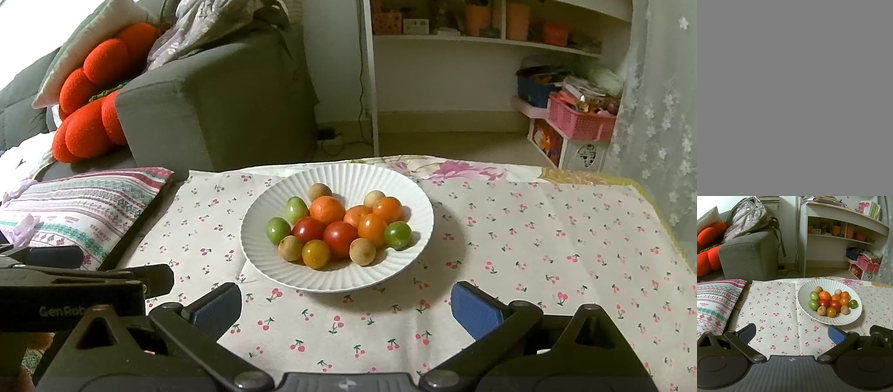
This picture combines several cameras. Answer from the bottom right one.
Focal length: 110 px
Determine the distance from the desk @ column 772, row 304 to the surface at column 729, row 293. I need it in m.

0.162

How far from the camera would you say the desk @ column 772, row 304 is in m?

0.374

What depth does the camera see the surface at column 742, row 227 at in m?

0.503

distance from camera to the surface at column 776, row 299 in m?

0.395

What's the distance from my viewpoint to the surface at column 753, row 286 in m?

0.434

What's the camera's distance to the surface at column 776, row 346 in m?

0.257

